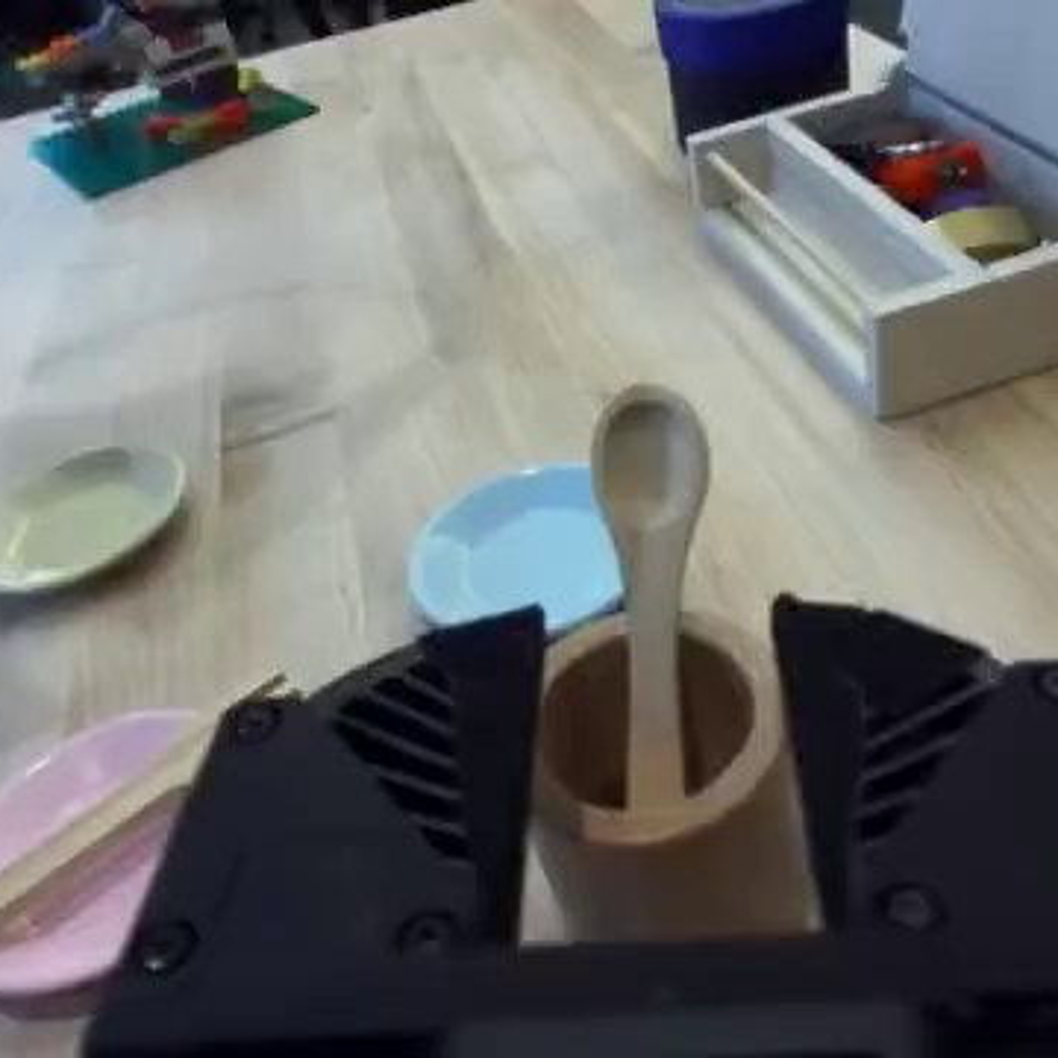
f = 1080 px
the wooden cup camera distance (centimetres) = 19.6
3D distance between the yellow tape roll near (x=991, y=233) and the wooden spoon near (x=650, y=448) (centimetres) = 22.8
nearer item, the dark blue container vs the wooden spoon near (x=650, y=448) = wooden spoon
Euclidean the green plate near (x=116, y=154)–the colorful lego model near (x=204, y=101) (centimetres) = 6.8
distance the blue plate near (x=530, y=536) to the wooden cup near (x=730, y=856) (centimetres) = 16.5
